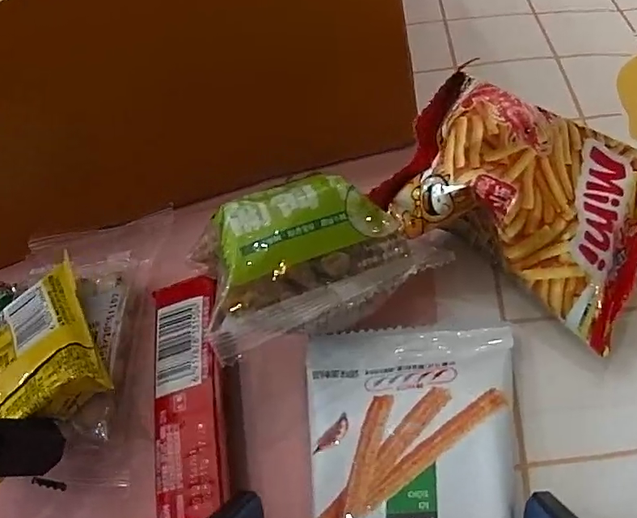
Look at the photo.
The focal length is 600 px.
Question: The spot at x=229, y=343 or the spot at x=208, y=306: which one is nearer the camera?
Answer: the spot at x=229, y=343

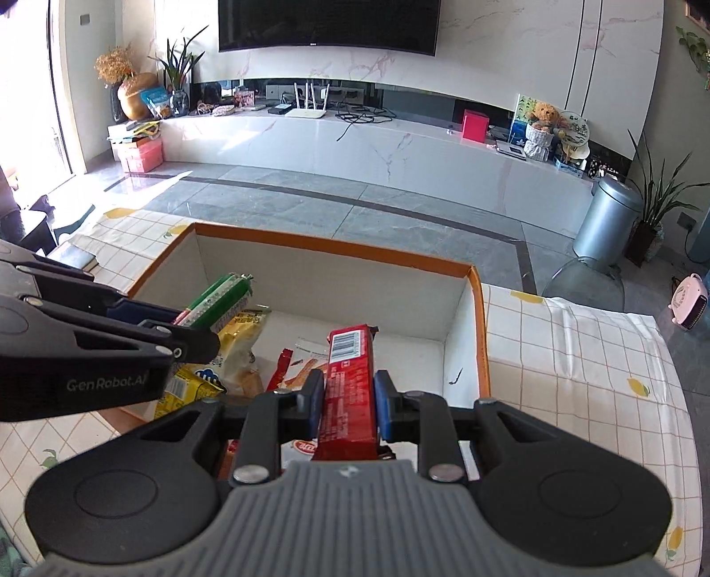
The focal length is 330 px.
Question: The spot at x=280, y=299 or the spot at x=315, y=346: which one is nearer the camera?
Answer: the spot at x=315, y=346

